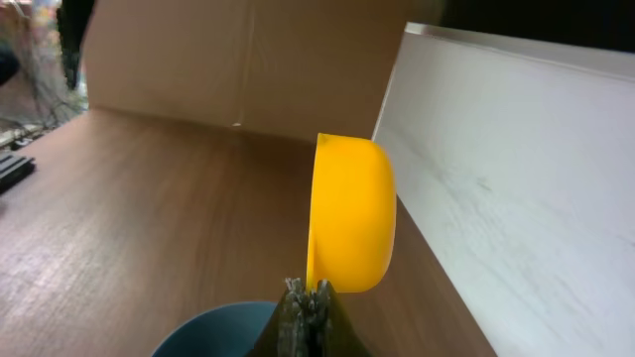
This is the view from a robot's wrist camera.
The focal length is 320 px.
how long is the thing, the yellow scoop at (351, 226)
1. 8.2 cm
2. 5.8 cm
2
